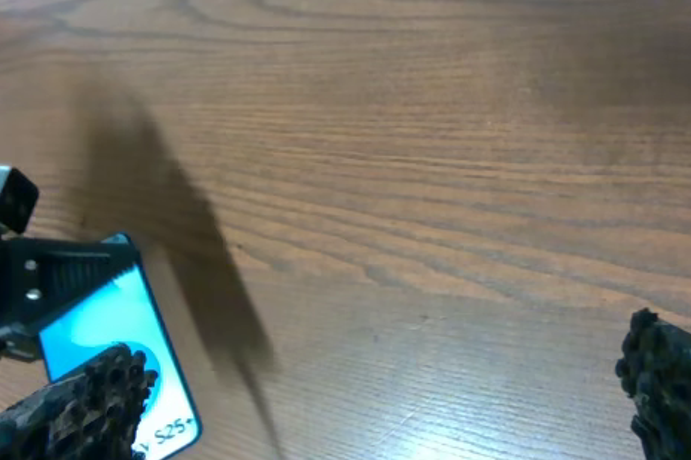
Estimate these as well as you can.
the phone @ 116,316 L/R = left
